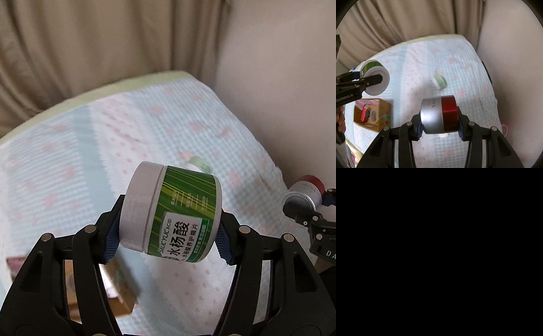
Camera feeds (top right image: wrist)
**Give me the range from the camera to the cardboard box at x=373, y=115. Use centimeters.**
33.9 centimeters

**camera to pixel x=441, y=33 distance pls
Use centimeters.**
61.9 centimeters

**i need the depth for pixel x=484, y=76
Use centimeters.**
39.0 centimeters

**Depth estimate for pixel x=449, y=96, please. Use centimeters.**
11.1 centimeters

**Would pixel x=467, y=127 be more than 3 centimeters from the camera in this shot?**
Yes

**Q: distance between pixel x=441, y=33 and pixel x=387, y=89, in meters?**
0.666 meters

